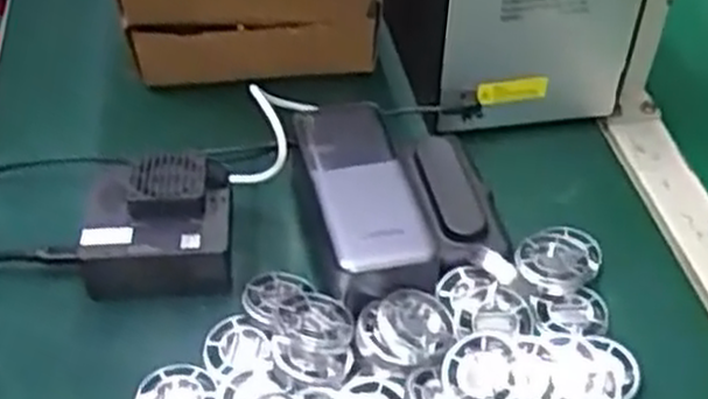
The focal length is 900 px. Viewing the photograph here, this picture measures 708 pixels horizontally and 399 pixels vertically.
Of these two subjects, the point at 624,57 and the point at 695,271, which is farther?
the point at 624,57

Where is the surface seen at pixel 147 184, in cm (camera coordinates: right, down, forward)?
(-10.9, -0.8, 47.7)

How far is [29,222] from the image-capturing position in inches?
20.06

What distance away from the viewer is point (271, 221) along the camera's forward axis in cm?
51.9

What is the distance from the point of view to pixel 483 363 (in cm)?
42.1

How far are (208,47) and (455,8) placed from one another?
0.550ft

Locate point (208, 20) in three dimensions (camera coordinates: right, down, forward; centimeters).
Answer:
(-9.2, -11.3, 57.2)

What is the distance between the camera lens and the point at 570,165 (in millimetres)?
569

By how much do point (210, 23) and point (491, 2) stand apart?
7.10 inches

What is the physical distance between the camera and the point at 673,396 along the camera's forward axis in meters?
0.445

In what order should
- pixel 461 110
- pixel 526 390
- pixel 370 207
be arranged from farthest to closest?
pixel 461 110
pixel 370 207
pixel 526 390

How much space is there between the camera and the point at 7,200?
52.8 centimetres

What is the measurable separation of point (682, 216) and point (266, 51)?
0.932 feet

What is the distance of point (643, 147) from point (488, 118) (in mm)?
106

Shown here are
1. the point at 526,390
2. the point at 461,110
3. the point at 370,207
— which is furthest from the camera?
the point at 461,110

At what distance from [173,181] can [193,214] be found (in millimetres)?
20

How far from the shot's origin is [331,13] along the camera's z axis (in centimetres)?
57.4

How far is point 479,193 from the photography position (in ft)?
1.666

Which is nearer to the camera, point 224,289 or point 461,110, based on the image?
point 224,289

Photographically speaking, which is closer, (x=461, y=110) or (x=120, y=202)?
(x=120, y=202)

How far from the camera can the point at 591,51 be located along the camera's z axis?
0.550 metres

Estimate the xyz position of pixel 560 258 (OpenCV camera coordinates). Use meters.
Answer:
(0.111, 0.032, 0.480)

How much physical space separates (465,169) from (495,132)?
0.223ft
